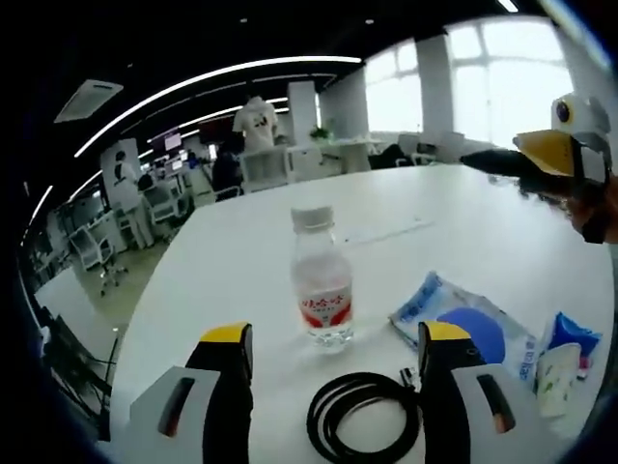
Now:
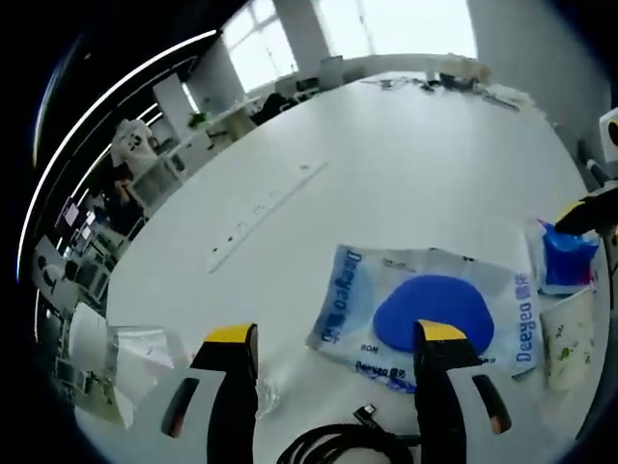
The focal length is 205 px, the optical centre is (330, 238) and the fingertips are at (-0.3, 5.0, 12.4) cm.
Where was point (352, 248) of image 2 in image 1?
[438, 277]
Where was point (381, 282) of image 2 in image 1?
[447, 303]
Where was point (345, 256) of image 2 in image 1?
[433, 279]
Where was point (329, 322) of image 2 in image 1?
[410, 311]
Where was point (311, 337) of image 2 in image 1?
[394, 315]
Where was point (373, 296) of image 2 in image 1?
[438, 308]
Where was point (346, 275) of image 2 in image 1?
[429, 289]
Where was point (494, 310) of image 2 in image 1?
[508, 348]
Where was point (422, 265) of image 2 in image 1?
[474, 303]
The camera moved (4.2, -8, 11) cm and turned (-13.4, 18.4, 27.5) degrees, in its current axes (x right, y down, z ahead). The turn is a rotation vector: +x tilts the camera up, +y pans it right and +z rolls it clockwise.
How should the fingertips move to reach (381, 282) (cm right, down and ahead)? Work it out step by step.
In image 1: (447, 303)
Lens distortion: large, but it has little effect on this depth
With the camera's turn undone = (447, 303) rotated by (13.4, -18.4, -27.5) degrees = (375, 212)
Parallax in y = 212 − 282 = -70 px
Pixels from centre = 212 − 238 = -26 px
Depth = (focal length × move down − pixels from centre × move ahead) ÷ parallax = (205 × (-8) − (-26) × 11) ÷ (-70) = (-1640 − (-286)) ÷ (-70) = -1354 ÷ (-70) = 19.3 cm
Right of the camera ≈ 5.1 cm
Down from the camera ≈ 4.3 cm
Offset = (right, down, depth) − fingertips = (5.1, 4.3, 19.3) − (-0.3, 5.0, 12.4) = (5.4, -0.7, 6.9) cm
Between the fingers? no
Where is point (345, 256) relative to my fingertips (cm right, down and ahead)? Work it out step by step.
In image 1: (433, 279)
Lens distortion: small
With the camera's turn undone = (433, 279) rotated by (13.4, -18.4, -27.5) degrees = (358, 198)
Parallax in y = 198 − 256 = -58 px
Pixels from centre = 198 − 238 = -40 px
Depth = (focal length × move down − pixels from centre × move ahead) ÷ parallax = (205 × (-8) − (-40) × 11) ÷ (-58) = (-1640 − (-440)) ÷ (-58) = -1200 ÷ (-58) = 20.7 cm
Right of the camera = (x − centre x) × depth ÷ focal length = (345 − 330) × 20.7 ÷ 205 = 1.5 cm
Down from the camera = (y − centre y) × depth ÷ focal length = (256 − 238) × 20.7 ÷ 205 = 1.8 cm
Offset = (right, down, depth) − fingertips = (1.5, 1.8, 20.7) − (-0.3, 5.0, 12.4) = (1.8, -3.2, 8.3) cm
Between the fingers? no
